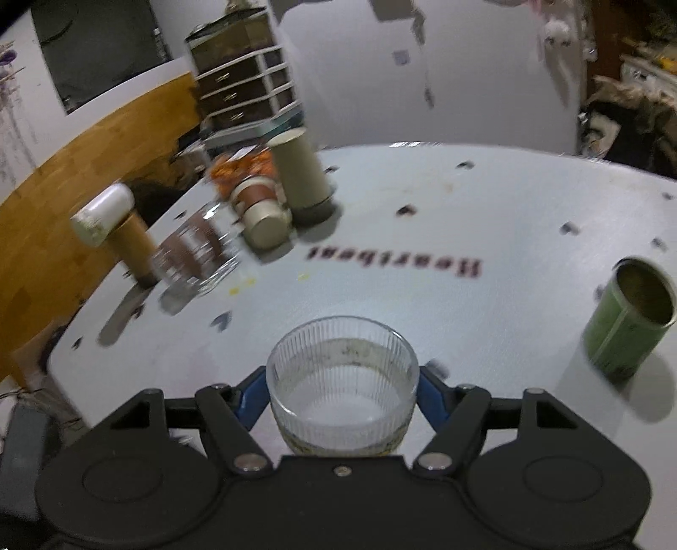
[request] Pixel <438, 189> or pixel <553, 372>, farther from camera?
[reply] pixel <438, 189>
[request] depth from camera for pixel <258, 118>
[reply] 40.2 inches
[request] At what distance from the camera does pixel <79, 341> appear?
[reply] 16.3 inches
[request] I need to know if pixel <256, 185> is closer than 38 inches to the camera. (Y/N)
[reply] Y
[request] How far from the camera would you say pixel <295, 74> is?
[reply] 40.9 inches
[request] Let me know the depth of pixel <183, 178>.
[reply] 45.9 inches
[request] What distance is there between pixel <256, 185> and pixel <183, 178>?
[reply] 39.2 inches
[request] How far are pixel <553, 372> and pixel <258, 118> from each other?
[reply] 47.1 inches
